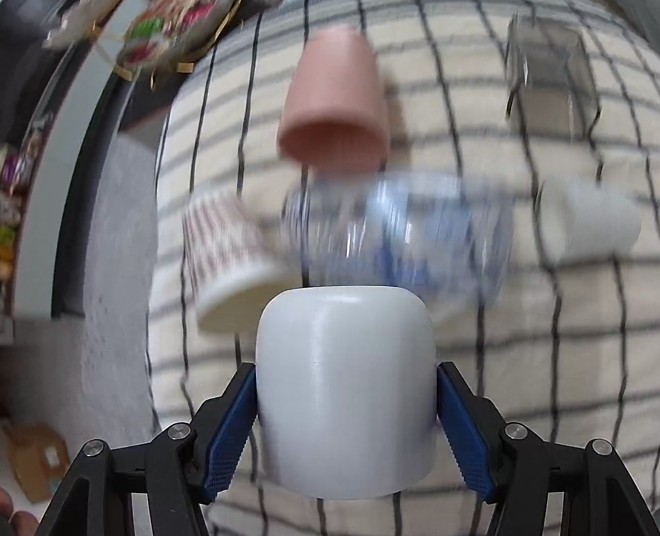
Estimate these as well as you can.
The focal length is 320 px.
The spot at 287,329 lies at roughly 94mm from the camera.
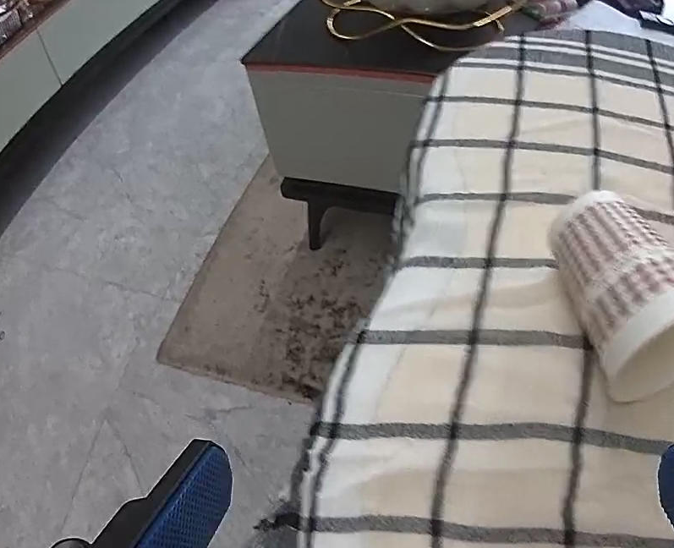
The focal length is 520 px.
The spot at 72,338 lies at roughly 940mm from the camera.
